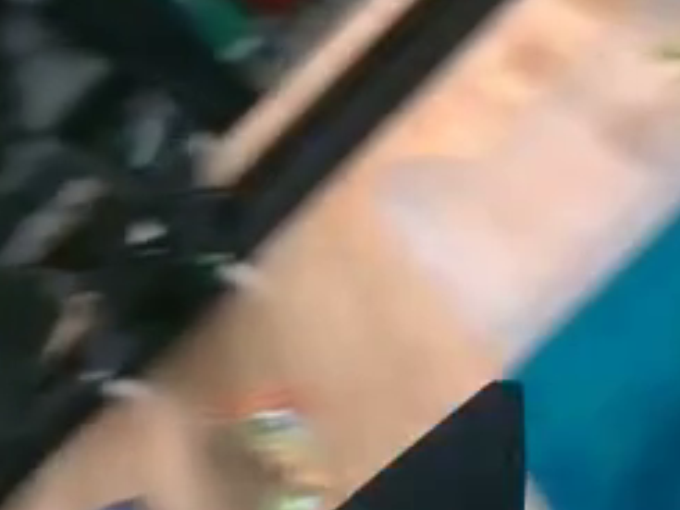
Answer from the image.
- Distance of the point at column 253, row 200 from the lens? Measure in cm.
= 65.7
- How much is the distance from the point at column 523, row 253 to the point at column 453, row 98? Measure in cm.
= 16.8
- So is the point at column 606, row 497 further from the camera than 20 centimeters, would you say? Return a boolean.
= true
